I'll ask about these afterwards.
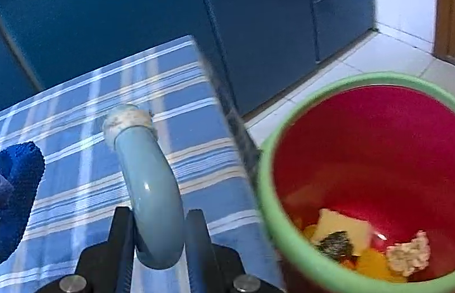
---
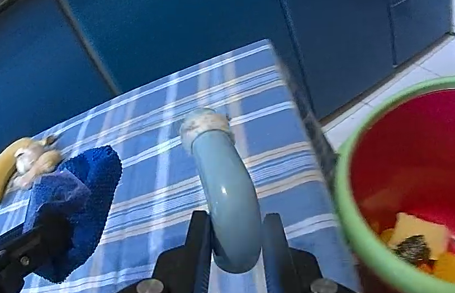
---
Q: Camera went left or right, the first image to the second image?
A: Left
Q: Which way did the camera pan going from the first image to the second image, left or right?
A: Left
